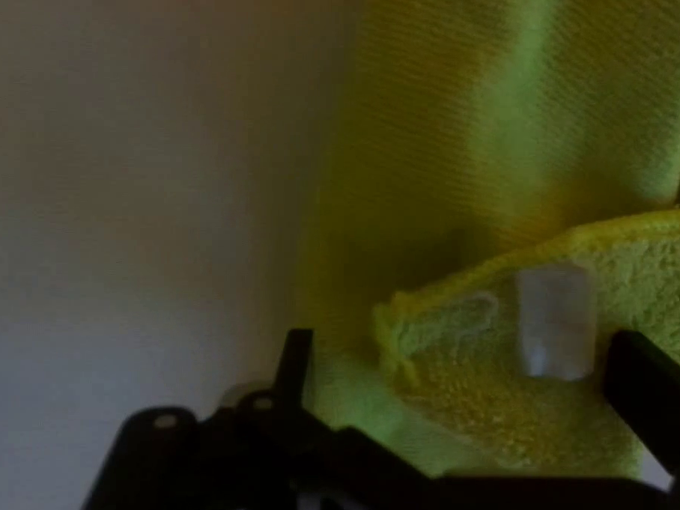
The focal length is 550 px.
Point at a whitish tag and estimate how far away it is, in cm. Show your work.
Position in the image: (555, 322)
Edge pixels: (518, 323), (596, 320)
Apparent size = sqrt((596 - 518)**2 + (323 - 320)**2) = 78 px
True size ~ 2.0 cm
Depth = focal length * true size / apparent size = 550 * 2.0 / 78 = 14.1 cm
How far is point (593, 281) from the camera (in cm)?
14.4
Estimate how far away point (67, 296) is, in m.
0.168
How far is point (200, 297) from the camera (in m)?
0.169
